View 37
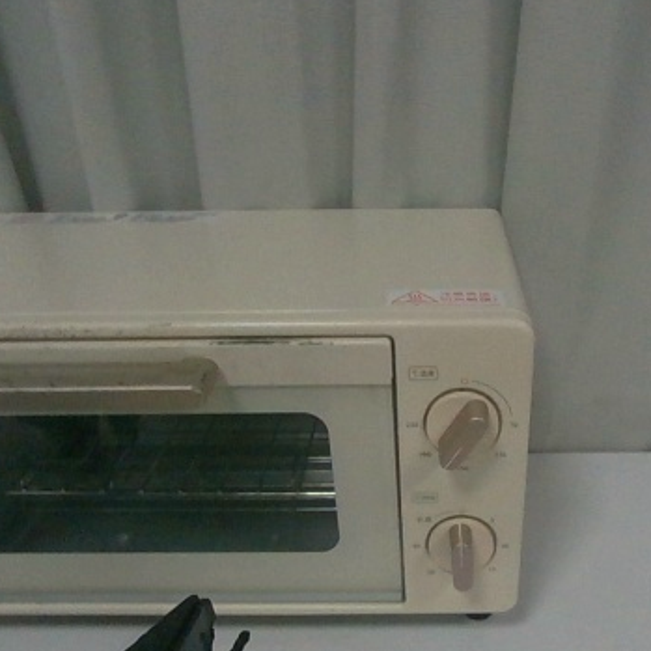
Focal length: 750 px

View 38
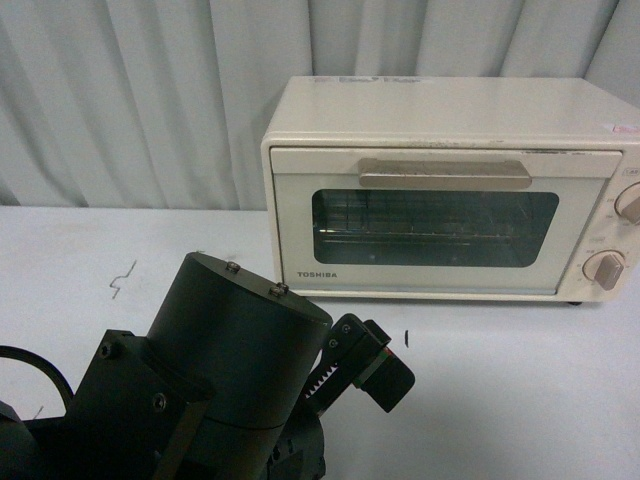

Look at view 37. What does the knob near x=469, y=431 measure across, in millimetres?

Around 35 millimeters across.

